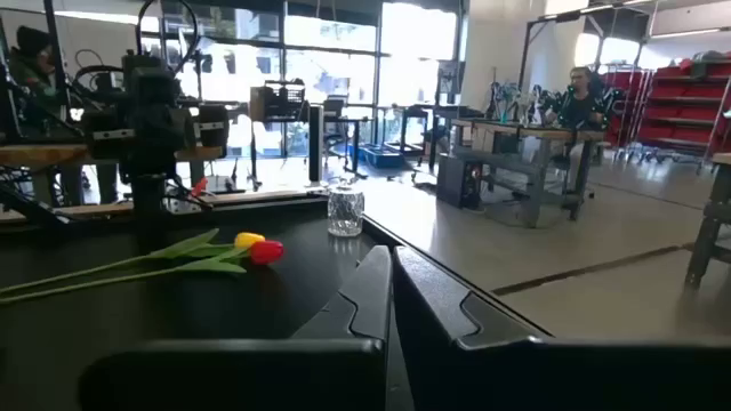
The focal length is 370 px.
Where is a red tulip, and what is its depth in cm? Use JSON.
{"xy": [267, 250], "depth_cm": 53.7}
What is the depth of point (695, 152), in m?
5.28
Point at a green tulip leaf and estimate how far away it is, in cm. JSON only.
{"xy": [194, 243], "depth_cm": 56.8}
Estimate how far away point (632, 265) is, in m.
2.57
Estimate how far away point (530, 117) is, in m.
3.51
